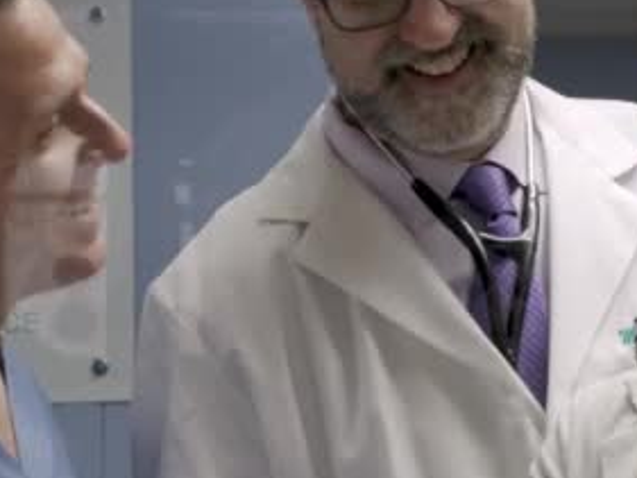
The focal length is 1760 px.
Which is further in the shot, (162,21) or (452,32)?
(162,21)

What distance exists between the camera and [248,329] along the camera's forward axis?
1.41 meters

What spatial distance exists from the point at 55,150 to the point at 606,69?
0.62 meters

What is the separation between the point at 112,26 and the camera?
1.58m

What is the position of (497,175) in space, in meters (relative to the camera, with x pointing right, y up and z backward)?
(0.15, 0.05, -1.43)

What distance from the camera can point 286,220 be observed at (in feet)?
4.81

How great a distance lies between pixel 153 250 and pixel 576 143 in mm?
379

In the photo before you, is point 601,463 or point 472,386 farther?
point 472,386

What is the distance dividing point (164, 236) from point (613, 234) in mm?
399

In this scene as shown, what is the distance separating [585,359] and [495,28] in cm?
26

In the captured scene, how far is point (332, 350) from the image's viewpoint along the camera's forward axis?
1402mm

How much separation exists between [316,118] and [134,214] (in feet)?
0.57

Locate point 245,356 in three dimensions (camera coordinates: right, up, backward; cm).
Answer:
(-6, -9, -139)

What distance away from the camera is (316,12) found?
51.8 inches

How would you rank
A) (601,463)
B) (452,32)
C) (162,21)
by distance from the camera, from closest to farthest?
1. (601,463)
2. (452,32)
3. (162,21)

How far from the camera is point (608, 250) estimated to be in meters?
1.41

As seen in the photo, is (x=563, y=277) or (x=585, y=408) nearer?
(x=585, y=408)

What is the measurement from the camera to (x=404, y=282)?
140 cm

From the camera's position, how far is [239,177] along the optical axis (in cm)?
166

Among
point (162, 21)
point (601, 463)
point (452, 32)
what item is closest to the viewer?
point (601, 463)

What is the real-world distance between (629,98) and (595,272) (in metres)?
0.19

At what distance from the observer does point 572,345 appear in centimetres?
134

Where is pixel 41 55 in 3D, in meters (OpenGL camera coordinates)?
(-0.17, 0.11, -1.11)
